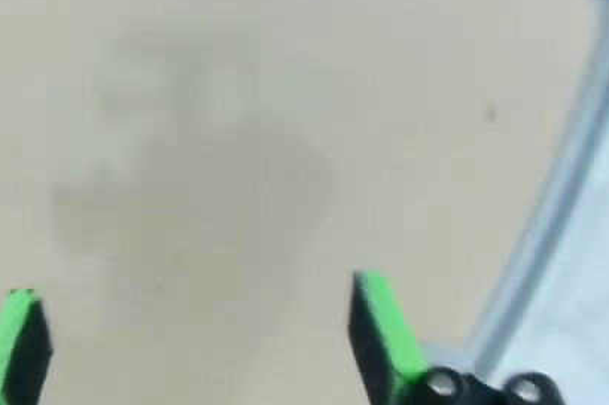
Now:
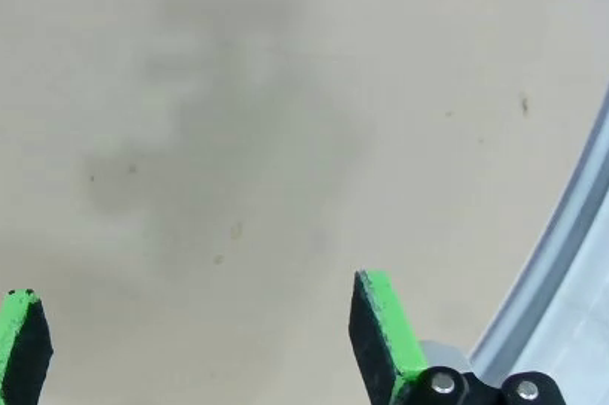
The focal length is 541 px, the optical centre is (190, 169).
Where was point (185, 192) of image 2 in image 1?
[124, 216]
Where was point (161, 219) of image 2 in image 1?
[100, 245]
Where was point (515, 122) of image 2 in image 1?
[481, 133]
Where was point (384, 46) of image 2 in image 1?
[338, 54]
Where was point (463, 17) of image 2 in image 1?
[423, 21]
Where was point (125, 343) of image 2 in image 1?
[67, 378]
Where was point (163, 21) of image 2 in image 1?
[98, 31]
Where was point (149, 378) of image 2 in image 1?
out of view
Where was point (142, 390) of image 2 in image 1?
out of view
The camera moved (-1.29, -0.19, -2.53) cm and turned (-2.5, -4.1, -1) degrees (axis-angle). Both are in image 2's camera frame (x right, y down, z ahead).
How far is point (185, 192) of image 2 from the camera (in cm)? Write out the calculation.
Match in image 1: (124, 216)
Lens distortion: small
Corrected for the turn = (124, 216) rotated by (2.5, 4.1, 1) degrees = (163, 191)
Shift in x = 163 − 185 = -22 px
Pixels from centre = 163 − 190 = -27 px
Depth = (focal length × move right − pixels from centre × move ahead) / shift = (541 × (-1.29) − (-27) × (-2.53)) / (-22) = (-697.89 − 68.31) / (-22) = -766.2 / (-22) = 34.8 cm
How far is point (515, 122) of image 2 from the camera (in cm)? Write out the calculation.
Match in image 1: (481, 133)
Lens distortion: too large to triangulate
Depth by eye ≈ 34.1 cm
